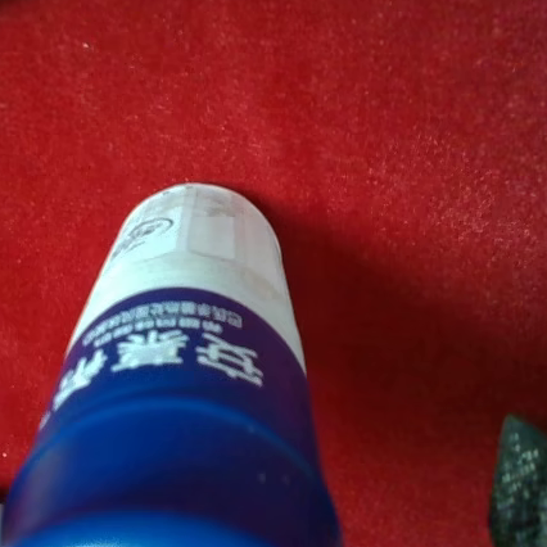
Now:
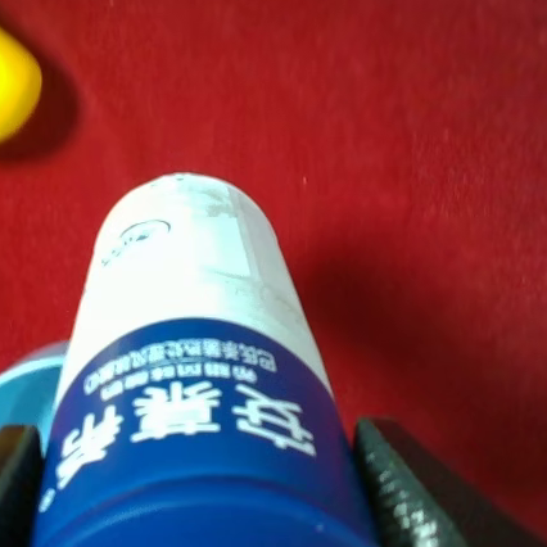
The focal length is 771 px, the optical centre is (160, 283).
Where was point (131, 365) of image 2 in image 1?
moved
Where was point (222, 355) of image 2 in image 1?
moved
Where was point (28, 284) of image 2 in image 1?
out of view
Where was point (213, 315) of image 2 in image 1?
moved
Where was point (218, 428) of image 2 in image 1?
moved
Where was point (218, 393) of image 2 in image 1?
moved
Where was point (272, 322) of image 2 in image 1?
moved
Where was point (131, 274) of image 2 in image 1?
moved
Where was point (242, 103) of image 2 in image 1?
[106, 195]
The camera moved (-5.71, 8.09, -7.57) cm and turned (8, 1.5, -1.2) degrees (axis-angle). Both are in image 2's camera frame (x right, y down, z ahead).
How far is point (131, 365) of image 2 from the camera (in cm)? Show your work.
Match in image 1: it moved, so can't triangulate
Estimated depth ≈ 10.1 cm
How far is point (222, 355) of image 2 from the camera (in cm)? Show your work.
Match in image 1: it moved, so can't triangulate
Estimated depth ≈ 9.9 cm
